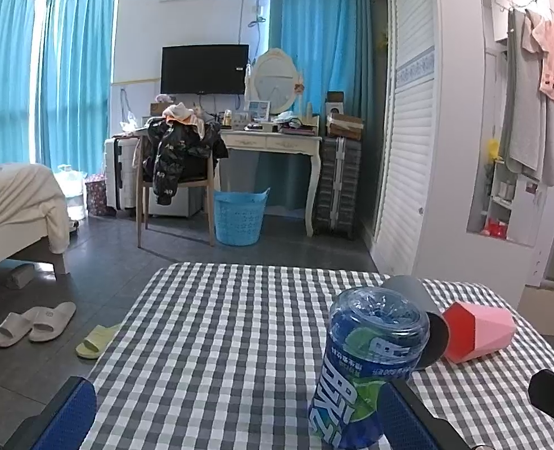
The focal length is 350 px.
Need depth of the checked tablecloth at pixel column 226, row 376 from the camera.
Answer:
roughly 29 cm
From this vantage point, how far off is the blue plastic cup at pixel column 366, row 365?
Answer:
roughly 19 cm
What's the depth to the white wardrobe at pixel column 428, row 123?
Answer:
roughly 128 cm
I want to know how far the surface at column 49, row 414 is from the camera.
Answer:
roughly 7 cm
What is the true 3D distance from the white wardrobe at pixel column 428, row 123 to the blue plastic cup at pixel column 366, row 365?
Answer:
roughly 133 cm
